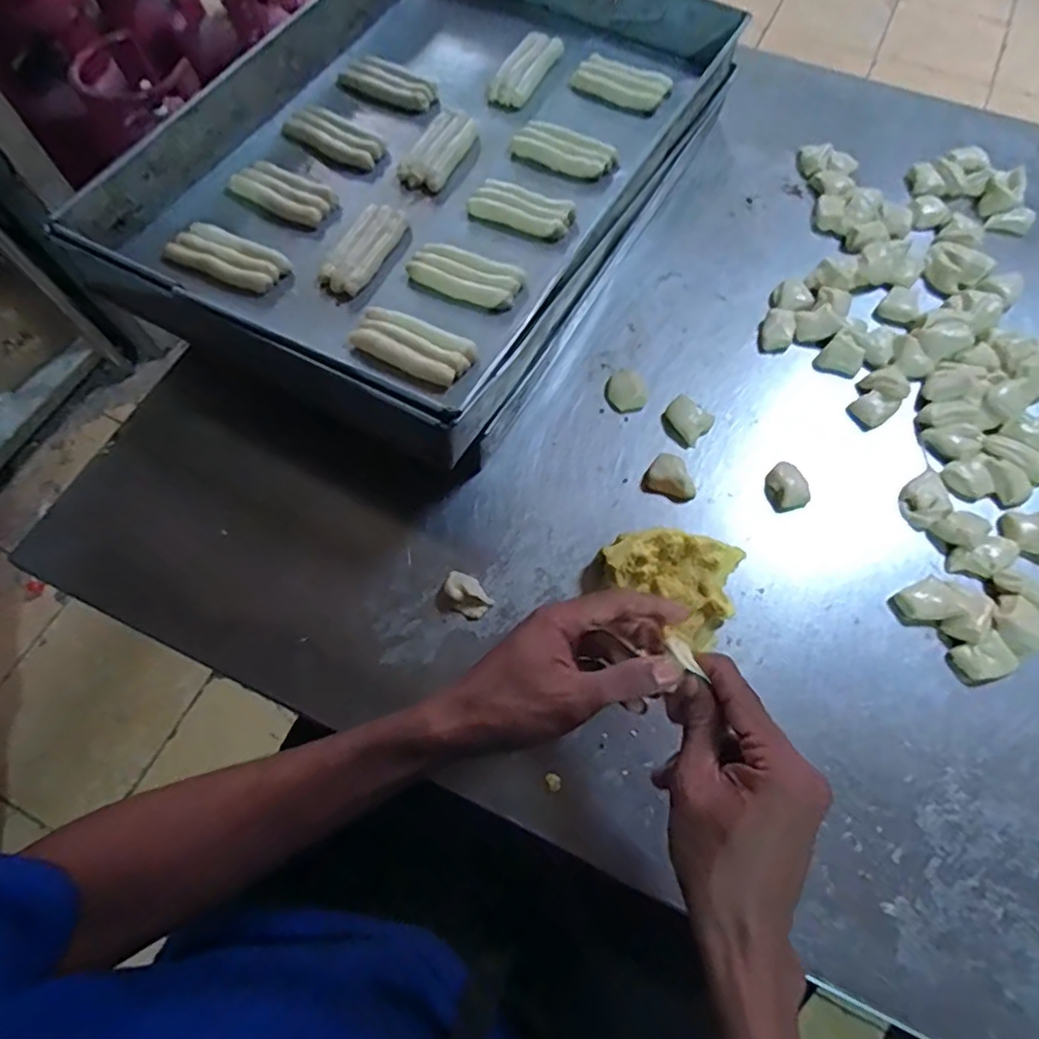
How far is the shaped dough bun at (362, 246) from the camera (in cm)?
57.2
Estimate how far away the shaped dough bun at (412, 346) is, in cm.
52.3
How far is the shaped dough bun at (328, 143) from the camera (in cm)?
62.9
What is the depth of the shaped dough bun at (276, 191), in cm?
59.9
